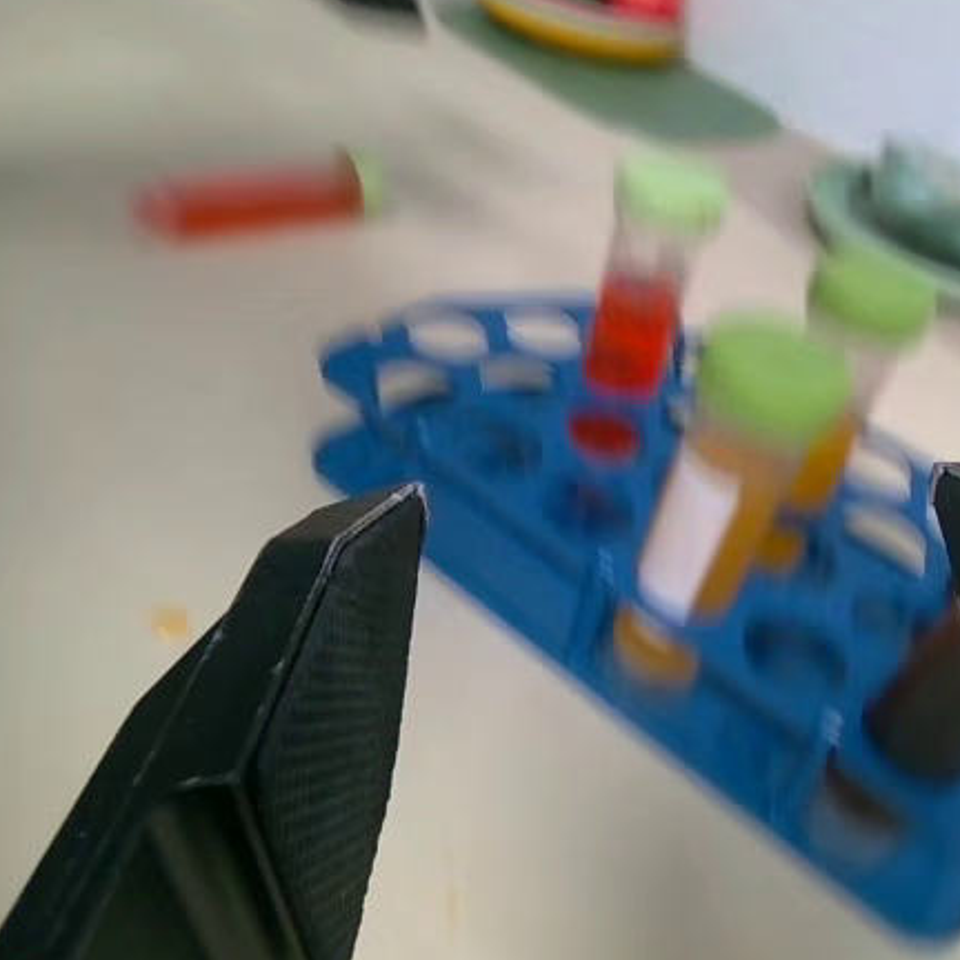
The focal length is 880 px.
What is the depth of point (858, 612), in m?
0.254
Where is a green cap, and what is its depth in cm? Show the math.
Position in the image: (770, 381)
Edges: (705, 344), (844, 414)
Apparent size = sqrt((844 - 705)^2 + (414 - 344)^2) = 156 px
Physical size ≈ 3.3 cm
Depth = focal length * physical size / apparent size = 880 * 3.3 / 156 = 18.6 cm
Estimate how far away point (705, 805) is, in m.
0.244
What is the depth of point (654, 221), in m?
0.255
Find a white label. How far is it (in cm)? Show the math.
Position in the image: (698, 494)
Edges: (655, 522), (719, 547)
Apparent size = sqrt((719 - 655)^2 + (547 - 522)^2) = 69 px
Physical size ≈ 1.7 cm
Depth = focal length * physical size / apparent size = 880 * 1.7 / 69 = 21.7 cm
